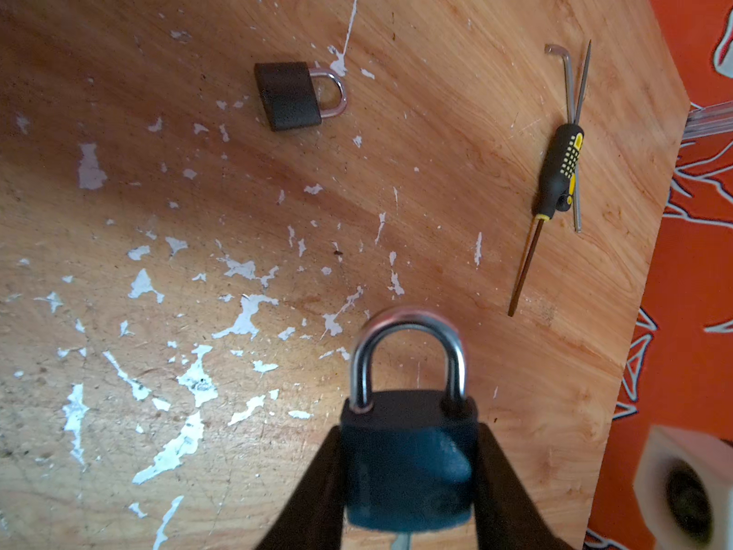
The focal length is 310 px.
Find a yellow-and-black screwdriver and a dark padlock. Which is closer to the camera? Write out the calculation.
Yellow-and-black screwdriver: at (565, 147), depth ≈ 30.7 cm
Dark padlock: at (409, 432), depth ≈ 7.7 cm
Depths: 7.7 < 30.7
Closer: dark padlock
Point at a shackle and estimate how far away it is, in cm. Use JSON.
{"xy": [394, 319], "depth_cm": 7.9}
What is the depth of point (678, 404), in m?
0.483
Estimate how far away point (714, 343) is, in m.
0.474
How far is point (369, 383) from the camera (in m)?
0.083
